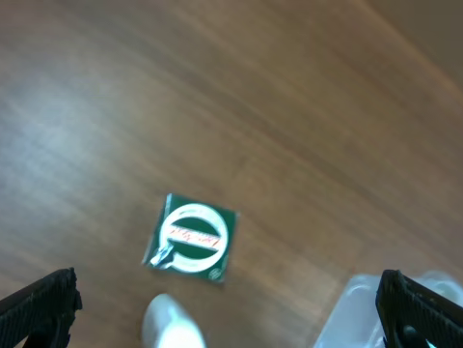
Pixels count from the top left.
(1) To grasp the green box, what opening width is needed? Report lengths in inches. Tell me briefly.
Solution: The green box measures 2.5 inches across.
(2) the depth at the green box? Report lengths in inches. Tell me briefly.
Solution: Relative to the camera, the green box sits at a depth of 10.2 inches.
